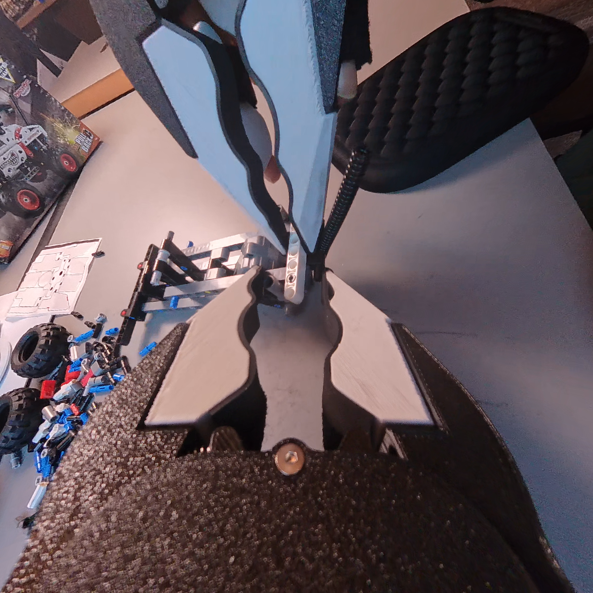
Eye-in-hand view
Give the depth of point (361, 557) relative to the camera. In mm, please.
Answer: 40 mm
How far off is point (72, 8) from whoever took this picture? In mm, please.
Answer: 619 mm
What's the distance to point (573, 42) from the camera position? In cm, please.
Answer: 17.3 cm
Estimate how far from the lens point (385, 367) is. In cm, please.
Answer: 7.8 cm
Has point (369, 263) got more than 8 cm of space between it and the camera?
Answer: yes
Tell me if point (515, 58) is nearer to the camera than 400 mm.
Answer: yes
